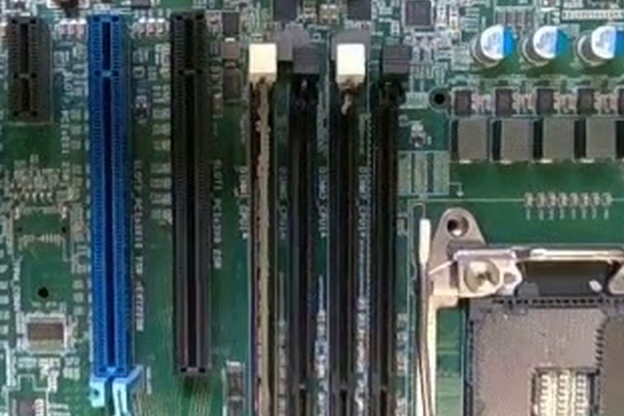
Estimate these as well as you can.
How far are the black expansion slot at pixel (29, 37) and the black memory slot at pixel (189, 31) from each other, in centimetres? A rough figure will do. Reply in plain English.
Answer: approx 4 centimetres
